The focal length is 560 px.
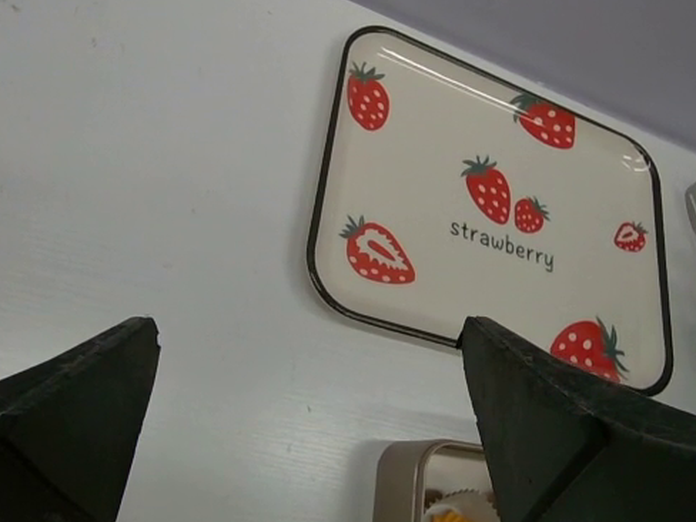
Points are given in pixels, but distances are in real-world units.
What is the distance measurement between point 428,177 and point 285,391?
21.6 centimetres

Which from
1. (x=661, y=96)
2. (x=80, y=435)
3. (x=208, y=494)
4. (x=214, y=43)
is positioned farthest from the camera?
(x=661, y=96)

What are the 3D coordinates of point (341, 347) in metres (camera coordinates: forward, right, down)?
(0.395, -0.005, 0.061)

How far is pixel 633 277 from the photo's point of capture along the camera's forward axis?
53.3 centimetres

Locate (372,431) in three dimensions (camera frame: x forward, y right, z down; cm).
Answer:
(38.6, 1.7, 11.8)

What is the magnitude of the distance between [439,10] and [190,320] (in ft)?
1.174

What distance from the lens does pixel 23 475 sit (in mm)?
84

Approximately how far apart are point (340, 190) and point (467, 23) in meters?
0.221

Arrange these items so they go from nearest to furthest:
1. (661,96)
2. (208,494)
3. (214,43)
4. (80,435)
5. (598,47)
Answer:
(80,435)
(208,494)
(214,43)
(598,47)
(661,96)

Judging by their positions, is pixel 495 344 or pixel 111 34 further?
pixel 111 34

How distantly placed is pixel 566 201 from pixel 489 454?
447mm

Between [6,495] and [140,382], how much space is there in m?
0.057

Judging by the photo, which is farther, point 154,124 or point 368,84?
point 368,84

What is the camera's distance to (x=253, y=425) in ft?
1.161

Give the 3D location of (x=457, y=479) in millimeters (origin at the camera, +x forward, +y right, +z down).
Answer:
(398, 78, 156)

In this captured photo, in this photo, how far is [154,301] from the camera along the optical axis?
13.89 inches

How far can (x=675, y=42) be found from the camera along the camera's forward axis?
0.512 metres

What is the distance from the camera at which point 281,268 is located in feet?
1.295

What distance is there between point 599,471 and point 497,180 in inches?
17.61

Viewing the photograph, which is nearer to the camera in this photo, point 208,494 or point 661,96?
point 208,494

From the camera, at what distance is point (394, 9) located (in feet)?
1.669

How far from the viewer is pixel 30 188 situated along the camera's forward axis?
1.126 ft

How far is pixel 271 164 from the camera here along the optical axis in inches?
16.40
